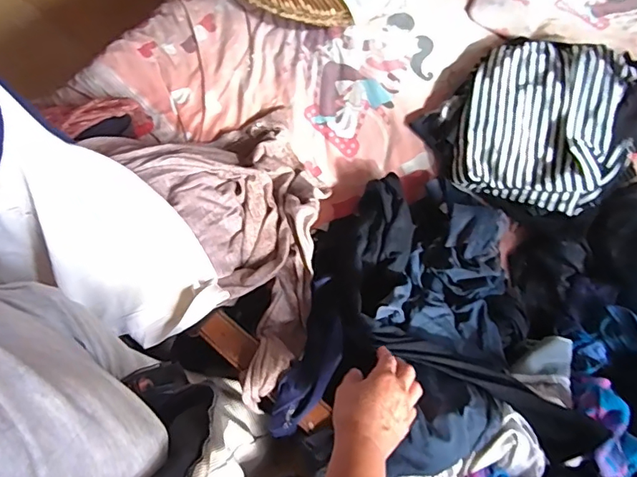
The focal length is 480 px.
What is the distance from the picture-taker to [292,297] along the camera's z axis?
2.396ft

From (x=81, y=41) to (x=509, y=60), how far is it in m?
1.379

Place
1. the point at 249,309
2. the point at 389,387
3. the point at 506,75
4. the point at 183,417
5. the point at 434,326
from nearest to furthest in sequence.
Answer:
1. the point at 183,417
2. the point at 389,387
3. the point at 434,326
4. the point at 249,309
5. the point at 506,75

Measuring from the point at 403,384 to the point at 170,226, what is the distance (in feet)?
1.124

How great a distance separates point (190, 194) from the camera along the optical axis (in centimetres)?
68.6

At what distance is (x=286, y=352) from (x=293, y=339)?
0.068 metres

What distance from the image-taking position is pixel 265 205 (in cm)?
76.8

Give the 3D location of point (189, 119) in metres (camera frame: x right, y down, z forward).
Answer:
(-0.244, -0.224, 0.904)

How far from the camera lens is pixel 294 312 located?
0.722m

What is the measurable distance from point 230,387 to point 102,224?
0.315 metres

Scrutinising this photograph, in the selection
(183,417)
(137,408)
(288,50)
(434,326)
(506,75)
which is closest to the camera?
(137,408)

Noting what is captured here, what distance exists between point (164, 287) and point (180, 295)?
0.023m

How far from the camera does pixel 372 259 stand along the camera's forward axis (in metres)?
0.733

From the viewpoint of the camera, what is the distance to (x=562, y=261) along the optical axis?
30.48 inches

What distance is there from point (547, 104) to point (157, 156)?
0.639 meters

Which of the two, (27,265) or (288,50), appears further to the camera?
(288,50)

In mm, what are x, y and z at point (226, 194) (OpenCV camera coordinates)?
(-141, -68, 732)

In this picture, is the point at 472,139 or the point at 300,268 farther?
the point at 472,139

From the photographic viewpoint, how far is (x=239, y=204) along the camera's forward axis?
2.412 ft

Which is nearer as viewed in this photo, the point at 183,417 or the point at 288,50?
the point at 183,417

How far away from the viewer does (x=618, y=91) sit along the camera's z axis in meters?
0.781

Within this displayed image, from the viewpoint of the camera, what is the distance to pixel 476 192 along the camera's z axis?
0.824 meters

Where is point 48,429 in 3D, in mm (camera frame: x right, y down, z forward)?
(-136, 96, 240)
